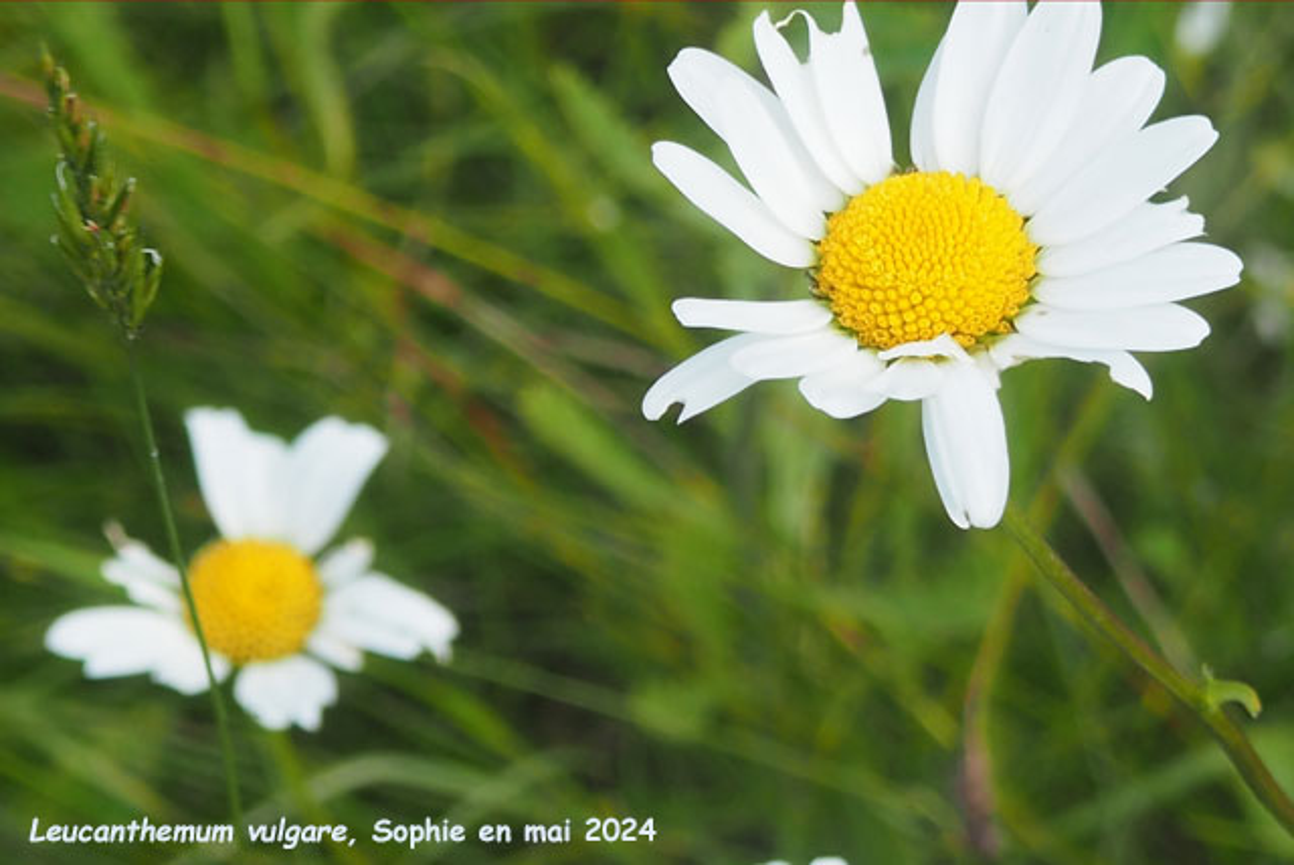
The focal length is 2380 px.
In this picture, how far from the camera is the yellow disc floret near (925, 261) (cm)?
Approximately 18.7 cm.

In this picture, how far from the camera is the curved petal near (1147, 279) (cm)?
Approximately 18.0 cm.

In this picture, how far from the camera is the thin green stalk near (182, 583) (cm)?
Approximately 19.3 cm.

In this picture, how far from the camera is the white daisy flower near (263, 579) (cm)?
Approximately 23.5 cm.

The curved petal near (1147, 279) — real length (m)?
0.016 m end to end.

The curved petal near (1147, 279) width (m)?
Probably around 0.004 m.

